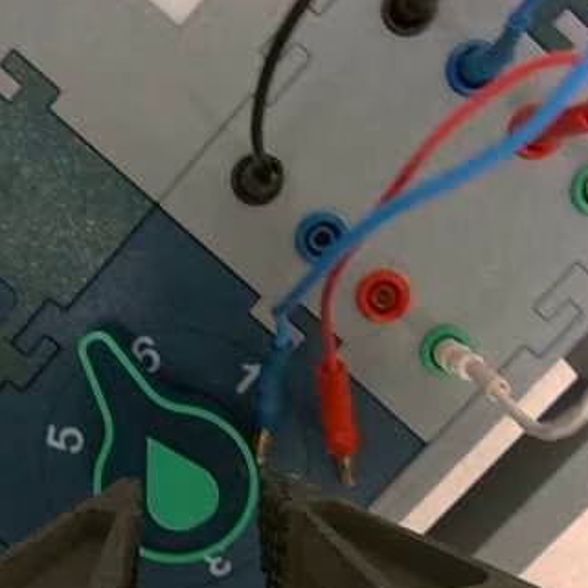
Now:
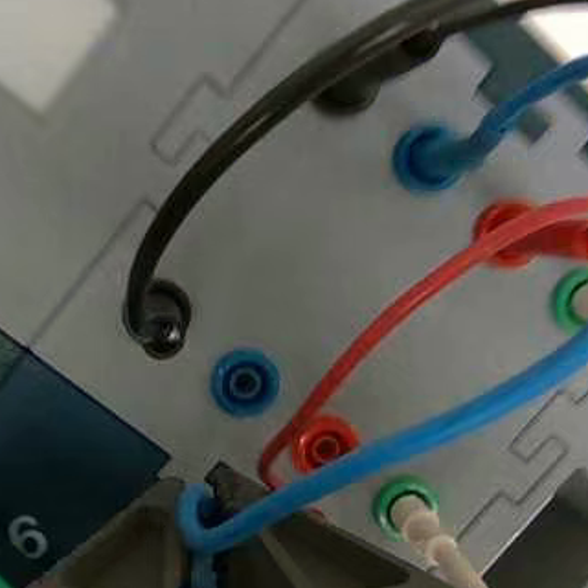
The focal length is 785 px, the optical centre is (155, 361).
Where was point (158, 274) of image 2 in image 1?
[260, 151]
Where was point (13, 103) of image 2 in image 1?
[162, 18]
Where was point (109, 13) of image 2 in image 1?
out of view
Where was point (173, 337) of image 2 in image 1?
[269, 197]
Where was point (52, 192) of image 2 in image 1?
[184, 84]
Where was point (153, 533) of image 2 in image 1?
on the gripper
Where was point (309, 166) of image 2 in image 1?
[379, 72]
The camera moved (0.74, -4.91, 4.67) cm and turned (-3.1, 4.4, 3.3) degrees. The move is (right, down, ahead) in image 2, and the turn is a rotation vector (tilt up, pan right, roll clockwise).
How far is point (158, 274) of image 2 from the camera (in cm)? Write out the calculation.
In image 1: (260, 151)
Lens distortion: small
With the camera's turn undone = (260, 151) rotated by (3.1, -4.4, -3.3) degrees = (187, 102)
Disparity in y = 102 − 274 = -172 px
Pixels from centre = 102 − 361 = -259 px
Depth = (focal length × move down − pixels from centre × move ahead) / disparity = (785 × (-4.91) − (-259) × 4.67) / (-172) = (-3854.35 − (-1209.53)) / (-172) = -2644.82 / (-172) = 15.4 cm
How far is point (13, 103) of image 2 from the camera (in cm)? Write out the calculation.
In image 1: (162, 18)
Lens distortion: small
With the camera's turn undone = (162, 18) rotated by (3.1, -4.4, -3.3) degrees = (79, -33)
Disparity in y = -33 − 103 = -136 px
Pixels from centre = -33 − 361 = -394 px
Depth = (focal length × move down − pixels from centre × move ahead) / disparity = (785 × (-4.91) − (-394) × 4.67) / (-136) = (-3854.35 − (-1839.98)) / (-136) = -2014.37 / (-136) = 14.8 cm
